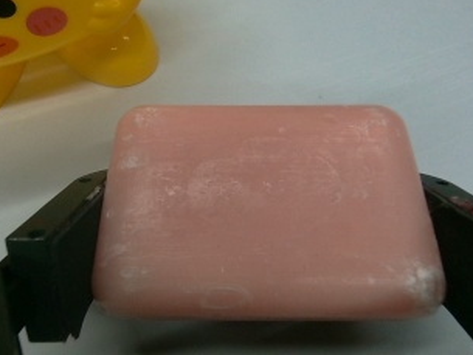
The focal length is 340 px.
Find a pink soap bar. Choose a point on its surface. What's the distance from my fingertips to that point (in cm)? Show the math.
Where the fingertips would meet: at (252, 191), depth: about 11.4 cm
Pink soap bar: at (265, 225), depth: about 6.9 cm
Forward = object depth - fingertip depth = 6.9 - 11.4 = -4.5 cm
Right of the fingertips: about -0.1 cm
Down from the fingertips: about 0.4 cm
Distance = sqrt(forward^2 + right^2 + down^2) = sqrt((-4.5)^2 + (-0.1)^2 + 0.4^2) = 4.5 cm
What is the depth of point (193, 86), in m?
0.127
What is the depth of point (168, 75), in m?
0.130
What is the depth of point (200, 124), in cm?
7.9
